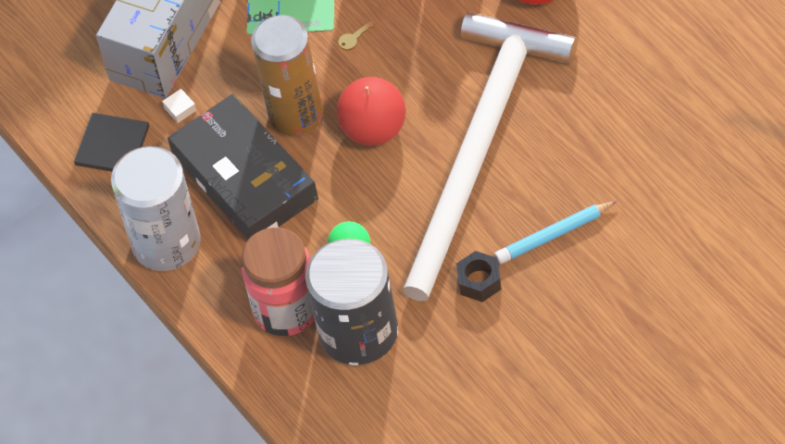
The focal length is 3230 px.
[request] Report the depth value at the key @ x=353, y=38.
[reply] 3.15 metres
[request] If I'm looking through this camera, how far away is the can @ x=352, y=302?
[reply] 2.87 metres
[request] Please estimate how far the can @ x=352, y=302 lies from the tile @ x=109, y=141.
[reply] 0.37 metres
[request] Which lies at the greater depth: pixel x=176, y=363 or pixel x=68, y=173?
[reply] pixel x=176, y=363
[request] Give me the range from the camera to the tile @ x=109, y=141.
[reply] 3.11 metres
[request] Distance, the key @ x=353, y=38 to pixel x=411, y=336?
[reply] 0.34 metres
